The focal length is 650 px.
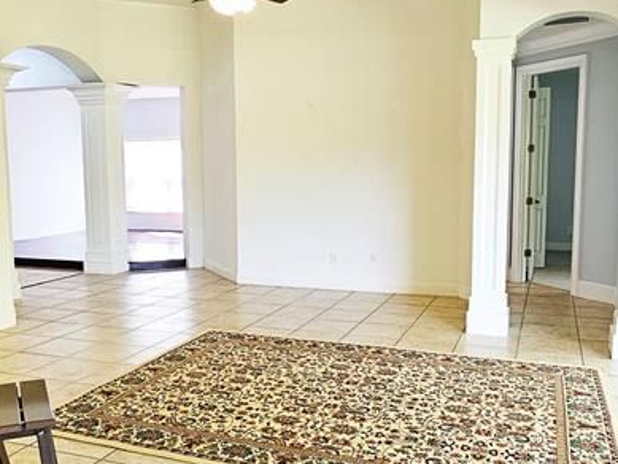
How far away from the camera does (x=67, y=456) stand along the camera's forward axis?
2963 millimetres

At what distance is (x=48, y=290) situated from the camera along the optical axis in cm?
686

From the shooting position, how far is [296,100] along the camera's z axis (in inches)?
263

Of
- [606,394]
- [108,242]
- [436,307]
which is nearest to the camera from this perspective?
[606,394]

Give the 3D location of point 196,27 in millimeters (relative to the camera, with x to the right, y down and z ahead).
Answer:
(-1356, -2420, 7701)

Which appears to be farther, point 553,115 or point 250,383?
point 553,115

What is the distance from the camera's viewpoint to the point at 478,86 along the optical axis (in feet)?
15.9

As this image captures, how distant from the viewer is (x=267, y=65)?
6752 mm

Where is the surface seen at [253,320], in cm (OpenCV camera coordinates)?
(-48, 75, 549)

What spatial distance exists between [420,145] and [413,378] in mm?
2900

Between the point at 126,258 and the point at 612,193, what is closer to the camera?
the point at 612,193

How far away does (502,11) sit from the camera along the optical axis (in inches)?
186

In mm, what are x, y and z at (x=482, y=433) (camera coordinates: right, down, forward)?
(833, 977, 3203)

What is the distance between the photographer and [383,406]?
11.6 ft

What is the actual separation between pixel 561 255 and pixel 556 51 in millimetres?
3503

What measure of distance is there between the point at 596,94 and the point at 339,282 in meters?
3.06

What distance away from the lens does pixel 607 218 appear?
627cm

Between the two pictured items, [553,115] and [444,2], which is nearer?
[444,2]

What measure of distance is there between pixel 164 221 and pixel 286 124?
7.52m

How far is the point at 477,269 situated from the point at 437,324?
23.8 inches

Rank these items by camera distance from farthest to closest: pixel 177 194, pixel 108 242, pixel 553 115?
pixel 177 194
pixel 553 115
pixel 108 242

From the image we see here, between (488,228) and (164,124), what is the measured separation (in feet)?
33.4

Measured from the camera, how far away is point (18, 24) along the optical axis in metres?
6.06
